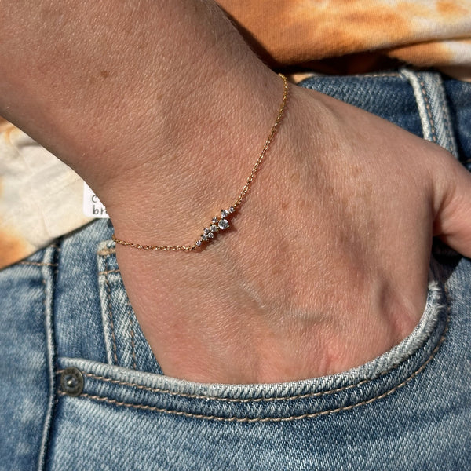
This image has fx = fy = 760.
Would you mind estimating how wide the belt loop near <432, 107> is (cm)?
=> Maybe 1.0cm.
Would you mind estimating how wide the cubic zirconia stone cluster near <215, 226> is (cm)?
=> Maybe 0.4cm.
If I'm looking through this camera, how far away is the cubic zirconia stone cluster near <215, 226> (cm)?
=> I'd estimate 21.8cm.
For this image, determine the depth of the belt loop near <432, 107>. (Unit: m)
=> I'd estimate 0.246m.
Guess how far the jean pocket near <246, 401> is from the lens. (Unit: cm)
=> Maybe 22.1cm.
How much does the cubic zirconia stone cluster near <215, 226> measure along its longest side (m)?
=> I make the cubic zirconia stone cluster near <215, 226> about 0.015m.
